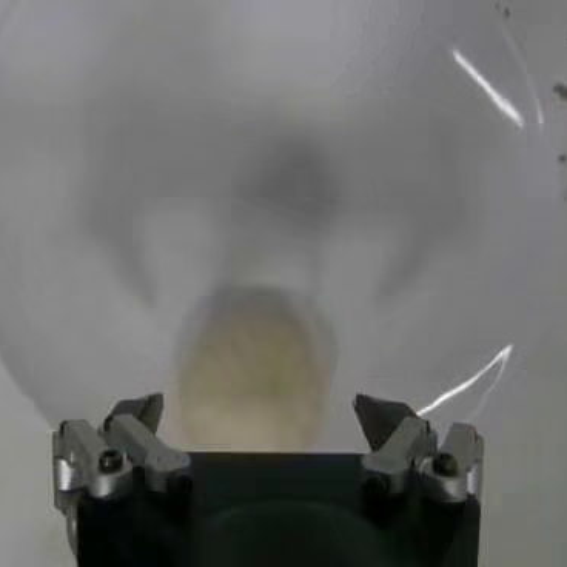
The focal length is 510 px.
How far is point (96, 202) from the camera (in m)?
0.274
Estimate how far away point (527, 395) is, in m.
0.309
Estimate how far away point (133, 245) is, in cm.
27.9
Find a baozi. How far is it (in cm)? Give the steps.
Position in the image: (254, 367)
Edge pixels: (181, 370), (321, 370)
Apparent span = 321 - 181 = 140 px
Physical span ≈ 8.0 cm
Distance = focal length × physical span / apparent span = 510 × 8.0 / 140 = 29.1 cm
